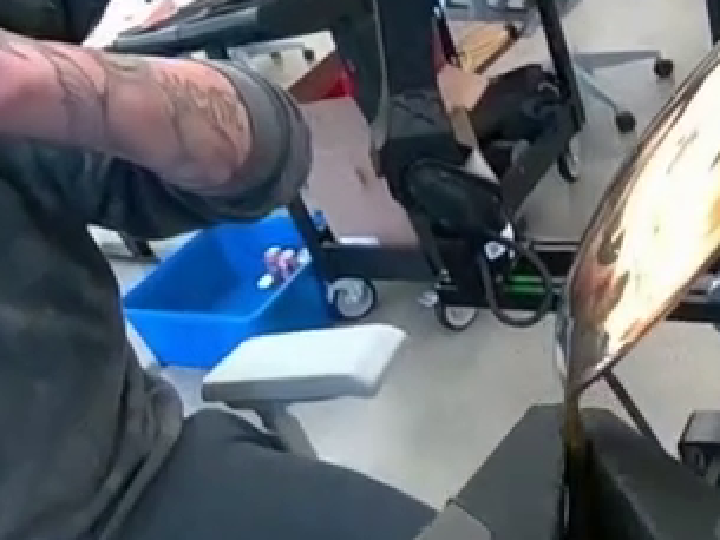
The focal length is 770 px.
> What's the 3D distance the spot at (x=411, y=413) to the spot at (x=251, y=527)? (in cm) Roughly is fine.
112 centimeters.
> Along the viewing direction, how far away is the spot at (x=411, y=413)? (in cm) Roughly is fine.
172 centimeters.
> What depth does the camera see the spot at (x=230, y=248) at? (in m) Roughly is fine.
2.46 meters.
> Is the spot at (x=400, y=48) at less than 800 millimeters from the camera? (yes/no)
Yes.
